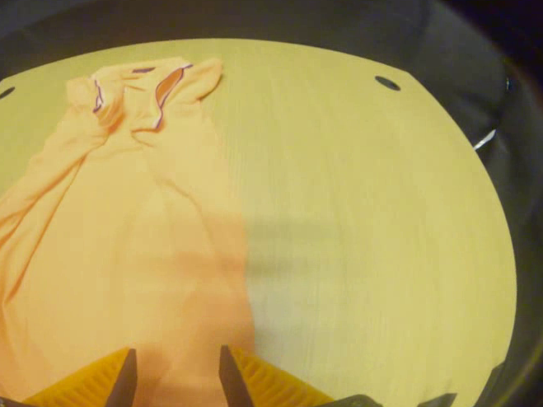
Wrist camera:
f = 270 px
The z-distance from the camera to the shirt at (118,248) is 0.19 m.
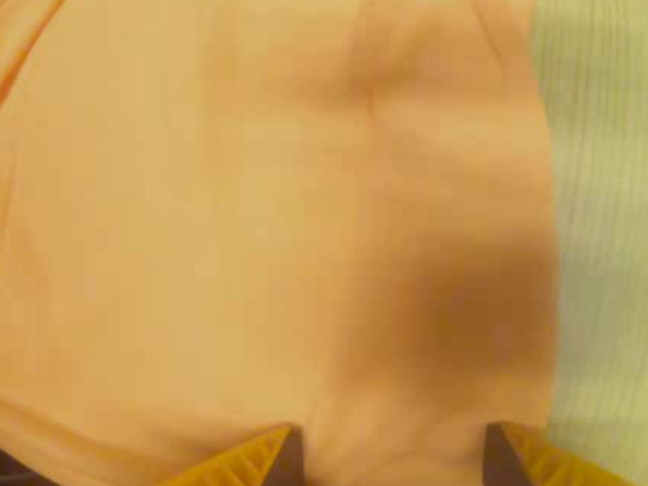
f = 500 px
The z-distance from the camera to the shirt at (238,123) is 0.15 m.
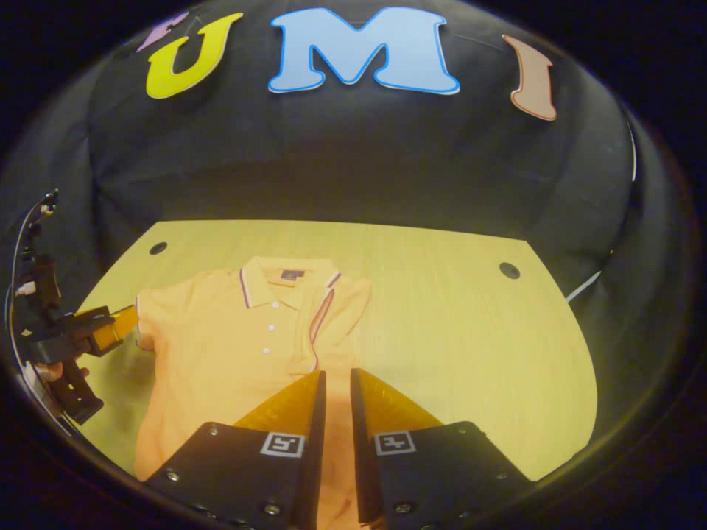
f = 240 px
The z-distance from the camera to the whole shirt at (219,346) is 0.30 m.
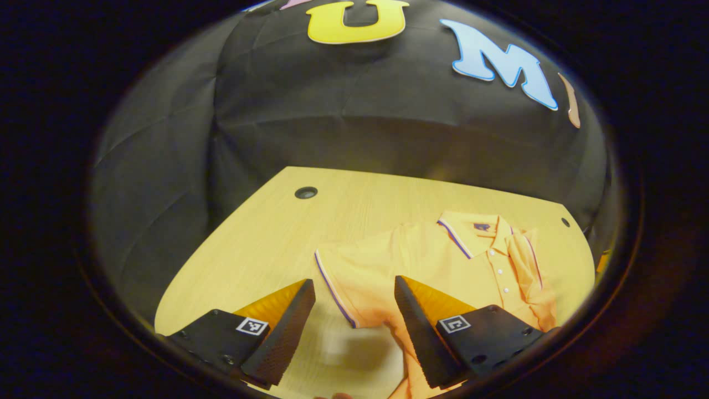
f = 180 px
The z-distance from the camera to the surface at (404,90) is 0.36 m.
